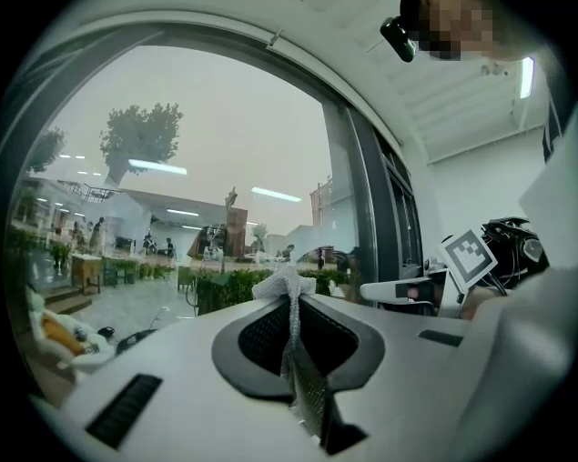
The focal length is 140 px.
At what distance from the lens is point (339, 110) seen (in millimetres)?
1005

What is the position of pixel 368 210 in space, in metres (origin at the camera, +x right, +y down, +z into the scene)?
(0.477, -0.124, 0.757)

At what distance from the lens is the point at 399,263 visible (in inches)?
22.38

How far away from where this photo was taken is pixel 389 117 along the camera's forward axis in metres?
0.976

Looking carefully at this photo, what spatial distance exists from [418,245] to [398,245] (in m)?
0.947

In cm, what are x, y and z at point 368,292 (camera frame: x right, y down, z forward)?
(13.1, 10.2, 19.8)

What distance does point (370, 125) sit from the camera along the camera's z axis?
76.4 cm

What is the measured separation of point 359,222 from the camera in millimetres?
808

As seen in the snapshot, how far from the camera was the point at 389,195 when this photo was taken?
0.650 metres

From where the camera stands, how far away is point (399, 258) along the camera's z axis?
574mm

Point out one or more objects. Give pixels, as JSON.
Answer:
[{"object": "white mesh cloth", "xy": [286, 286]}]

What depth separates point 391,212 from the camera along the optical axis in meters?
0.632
